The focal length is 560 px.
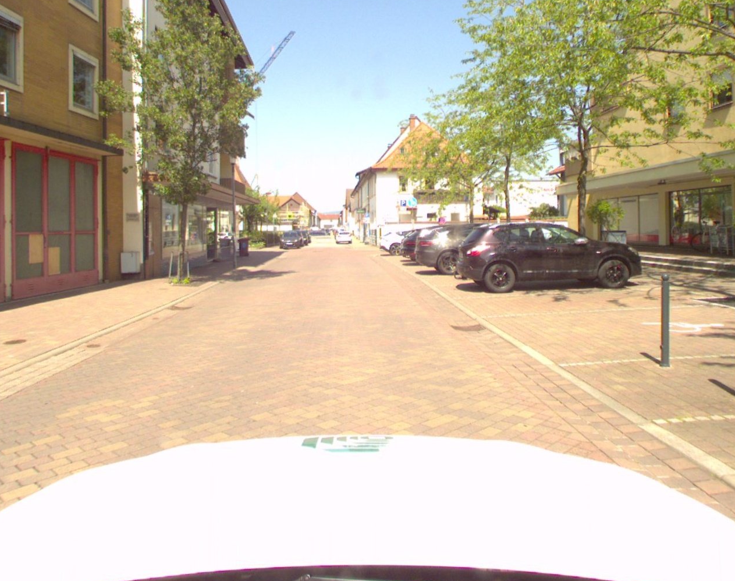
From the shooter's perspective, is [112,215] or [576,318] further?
[112,215]

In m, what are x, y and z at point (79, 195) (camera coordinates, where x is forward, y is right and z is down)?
(14.32, -7.63, -2.47)

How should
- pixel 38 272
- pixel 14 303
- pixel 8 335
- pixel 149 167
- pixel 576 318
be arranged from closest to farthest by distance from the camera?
1. pixel 8 335
2. pixel 576 318
3. pixel 14 303
4. pixel 38 272
5. pixel 149 167

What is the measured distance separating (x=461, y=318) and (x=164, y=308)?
610cm

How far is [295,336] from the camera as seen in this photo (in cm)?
802

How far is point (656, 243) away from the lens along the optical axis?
81.2 feet

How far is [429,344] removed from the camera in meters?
7.87

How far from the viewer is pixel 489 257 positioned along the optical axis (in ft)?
43.5

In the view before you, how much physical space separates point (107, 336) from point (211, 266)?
51.3 ft

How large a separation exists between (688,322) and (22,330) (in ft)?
33.5

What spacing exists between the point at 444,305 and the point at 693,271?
8781 millimetres

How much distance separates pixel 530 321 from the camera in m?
9.44

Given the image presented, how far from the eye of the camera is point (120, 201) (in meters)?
16.7

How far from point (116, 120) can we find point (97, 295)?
5.95m

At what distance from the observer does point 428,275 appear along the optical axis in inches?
701

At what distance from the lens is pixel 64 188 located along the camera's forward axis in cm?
1369

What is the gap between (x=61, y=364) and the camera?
22.1 feet

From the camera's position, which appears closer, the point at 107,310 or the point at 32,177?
the point at 107,310

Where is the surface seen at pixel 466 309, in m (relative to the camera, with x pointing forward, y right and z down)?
(11.06, 1.87, 0.31)

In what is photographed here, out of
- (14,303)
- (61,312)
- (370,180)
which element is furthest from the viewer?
(370,180)

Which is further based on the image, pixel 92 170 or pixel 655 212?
pixel 655 212

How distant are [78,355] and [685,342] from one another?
7682 mm

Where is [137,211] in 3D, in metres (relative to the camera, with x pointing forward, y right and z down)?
(16.96, -7.14, -2.44)
